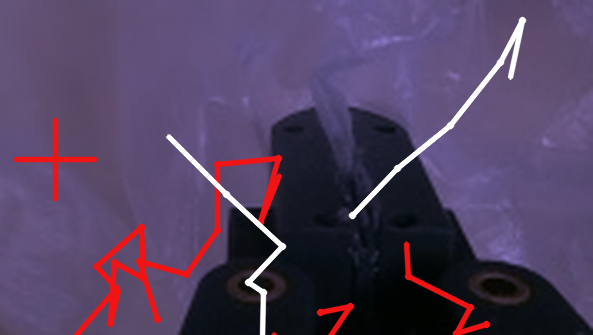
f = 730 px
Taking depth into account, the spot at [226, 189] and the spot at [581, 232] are 0.074 m apart.
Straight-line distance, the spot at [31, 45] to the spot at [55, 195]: 0.037 m.
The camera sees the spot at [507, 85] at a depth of 0.166 m.
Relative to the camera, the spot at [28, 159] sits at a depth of 0.163 m.
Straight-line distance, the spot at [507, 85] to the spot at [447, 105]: 0.019 m.
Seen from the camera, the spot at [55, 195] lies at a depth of 0.163 m.
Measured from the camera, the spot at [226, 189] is 0.142 m away.
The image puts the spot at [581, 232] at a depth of 0.153 m.
